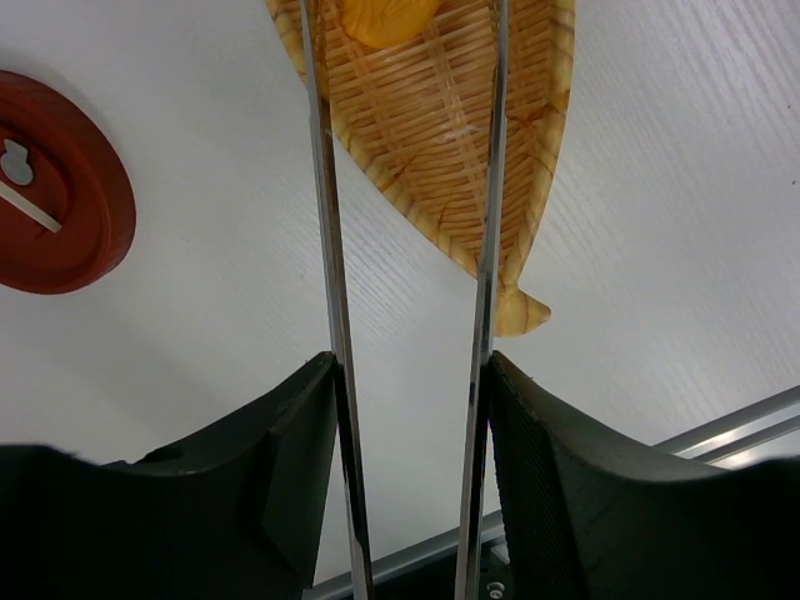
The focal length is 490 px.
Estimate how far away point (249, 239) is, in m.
0.262
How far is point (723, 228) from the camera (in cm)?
22.7
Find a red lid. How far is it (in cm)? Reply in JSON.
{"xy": [59, 163], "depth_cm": 23.8}
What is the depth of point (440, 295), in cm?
26.4
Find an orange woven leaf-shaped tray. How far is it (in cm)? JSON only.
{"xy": [409, 103], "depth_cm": 20.6}
